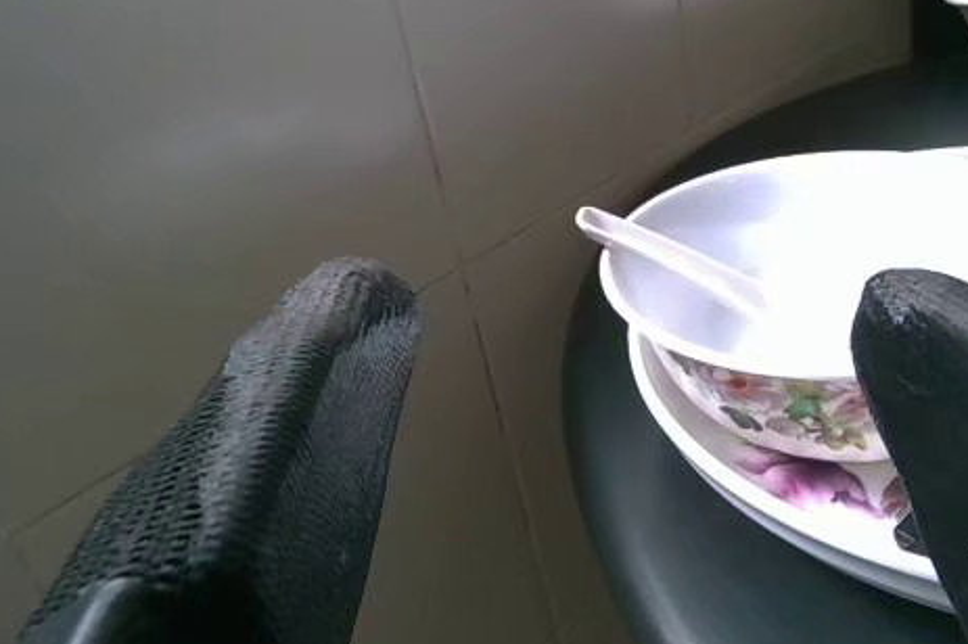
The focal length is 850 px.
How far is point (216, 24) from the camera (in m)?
0.29
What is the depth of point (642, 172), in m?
0.50
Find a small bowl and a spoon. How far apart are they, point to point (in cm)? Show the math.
Small bowl: pixel (803, 222), depth ~ 30.8 cm
Spoon: pixel (716, 279), depth ~ 26.3 cm
Difference across the image ~ 4.2 cm
Depth difference = 30.8 - 26.3 = 4.5 cm
Distance = sqrt(difference across the image**2 + depth difference**2) = sqrt(4.2**2 + 4.5**2) = 6.2 cm
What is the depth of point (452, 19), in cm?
37.4
